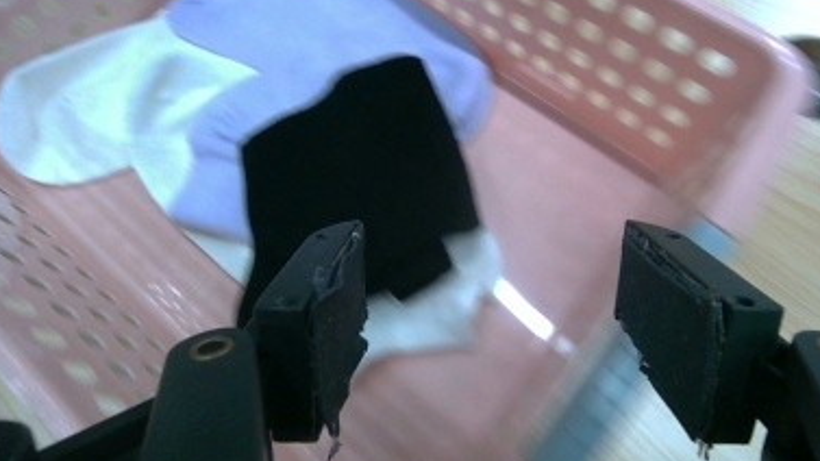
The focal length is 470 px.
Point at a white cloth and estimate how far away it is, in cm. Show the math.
Location: (88, 109)
Edge pixels: (68, 183), (162, 19)
Size in pixels = √((162 - 68)² + (183 - 19)²) = 189 px
Actual size ≈ 9.8 cm
Distance = focal length · actual size / size in pixels = 470 · 9.8 / 189 = 24.4 cm
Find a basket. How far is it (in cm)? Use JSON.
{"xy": [647, 66], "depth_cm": 17.6}
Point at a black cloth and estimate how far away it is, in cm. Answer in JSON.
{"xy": [353, 175], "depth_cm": 18.7}
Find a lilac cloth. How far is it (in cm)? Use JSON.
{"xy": [307, 33], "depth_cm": 23.8}
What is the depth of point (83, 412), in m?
0.193
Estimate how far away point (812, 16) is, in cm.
24.2
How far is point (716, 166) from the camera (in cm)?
14.7
